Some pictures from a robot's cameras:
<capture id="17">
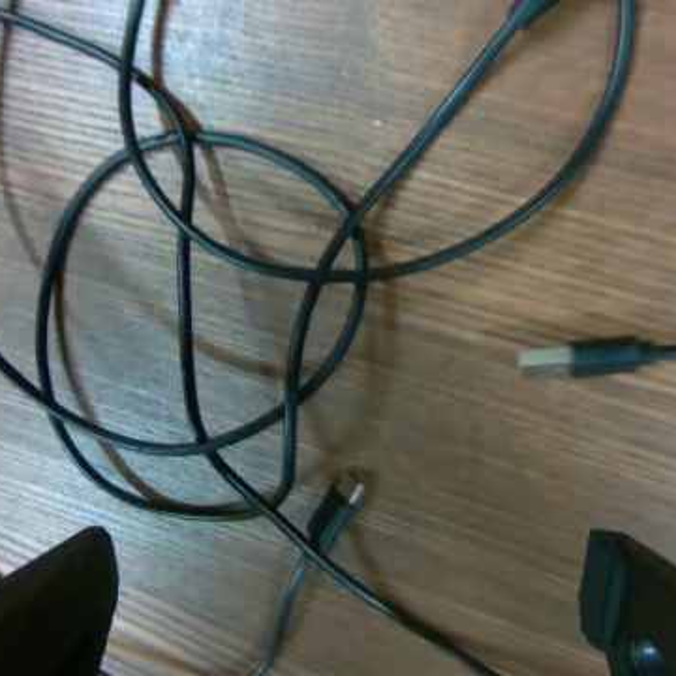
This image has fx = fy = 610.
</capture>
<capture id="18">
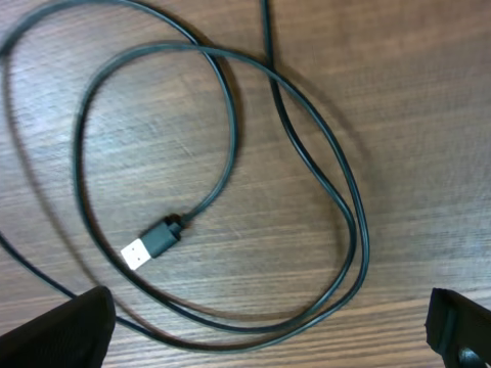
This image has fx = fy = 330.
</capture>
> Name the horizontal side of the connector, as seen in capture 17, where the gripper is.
Left
